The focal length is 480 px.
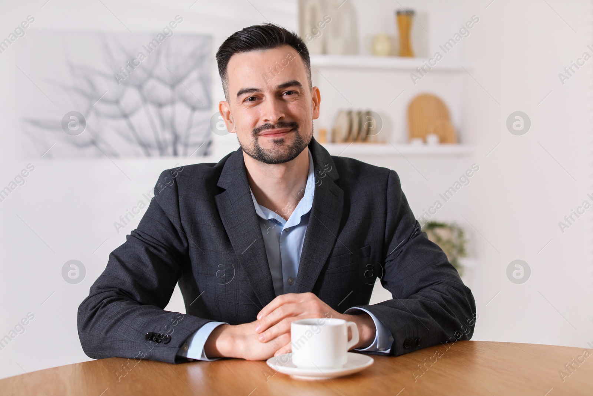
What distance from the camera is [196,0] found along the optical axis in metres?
3.38

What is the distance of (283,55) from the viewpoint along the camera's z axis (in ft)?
5.42

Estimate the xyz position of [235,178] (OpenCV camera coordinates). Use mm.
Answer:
(-213, -69, 1667)

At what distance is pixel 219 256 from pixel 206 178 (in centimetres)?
30

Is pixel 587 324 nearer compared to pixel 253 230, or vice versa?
pixel 253 230

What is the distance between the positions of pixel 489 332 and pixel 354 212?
101 inches

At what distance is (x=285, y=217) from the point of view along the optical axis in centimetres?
169

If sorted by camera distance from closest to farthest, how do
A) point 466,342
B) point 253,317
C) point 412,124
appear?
point 466,342 → point 253,317 → point 412,124

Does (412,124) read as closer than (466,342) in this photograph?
No

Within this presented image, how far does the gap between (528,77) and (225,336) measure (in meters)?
2.81

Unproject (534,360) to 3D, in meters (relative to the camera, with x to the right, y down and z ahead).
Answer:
(0.51, 0.35, 1.02)

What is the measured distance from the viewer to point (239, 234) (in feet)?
5.05

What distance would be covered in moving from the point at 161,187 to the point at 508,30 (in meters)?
2.85

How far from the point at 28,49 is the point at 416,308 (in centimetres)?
311

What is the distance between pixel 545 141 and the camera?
114 inches

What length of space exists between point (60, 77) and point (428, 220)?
9.37 feet

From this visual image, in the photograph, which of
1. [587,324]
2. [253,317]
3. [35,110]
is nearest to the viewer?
[253,317]

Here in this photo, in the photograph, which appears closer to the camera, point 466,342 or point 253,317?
point 466,342

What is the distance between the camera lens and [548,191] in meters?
2.89

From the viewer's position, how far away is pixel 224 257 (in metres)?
1.52

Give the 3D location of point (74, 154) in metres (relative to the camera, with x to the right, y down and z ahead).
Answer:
(-1.50, -0.29, 3.22)

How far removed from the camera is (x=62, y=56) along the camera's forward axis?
3203 mm

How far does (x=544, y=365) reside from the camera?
3.22ft
